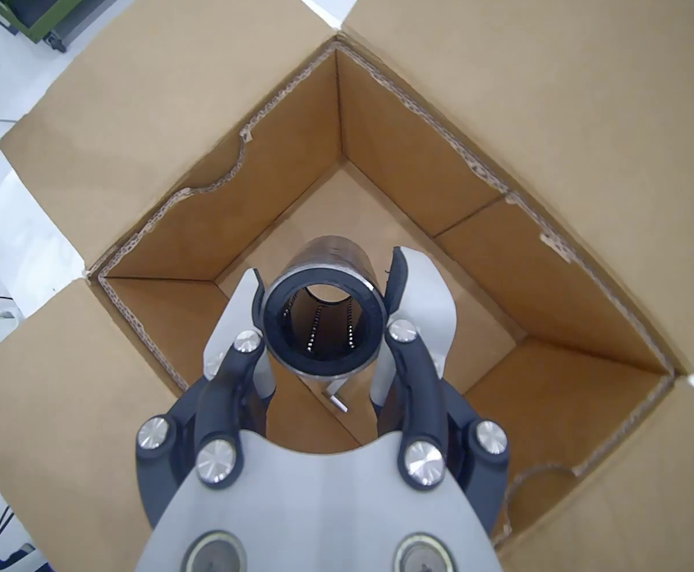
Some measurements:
(1) I want to know how far point (406,76) is from the cardboard box at (401,151). (Unit: cm) A rough figure will do.
Solution: Roughly 6 centimeters in a straight line.
(2) Please give distance of point (72,197) from point (118,342). (Unit: cm) A rough figure will do.
Solution: My estimate is 10 centimeters.
(3) how far away is point (492,251) from point (200,354)
(Unit: cm) A rough figure will do.
Solution: Straight line: 25 centimeters.
(4) Which is closer to where the photo was taken from, the cardboard box at (401,151) or point (450,75)?
Solution: Going with point (450,75).
(5) Checking: how far is point (200,354) from my camera right now? (Unit: cm) A rough figure will do.
Solution: It's roughly 20 centimeters from the lens.
(6) Estimate how far from the lens point (492,251) is. (Unit: cm) A rough figure will do.
Solution: It's about 23 centimeters away.
(7) Depth check: is point (72,197) in front of point (477,342) from the camera's point of view? Answer yes or no.
Solution: yes
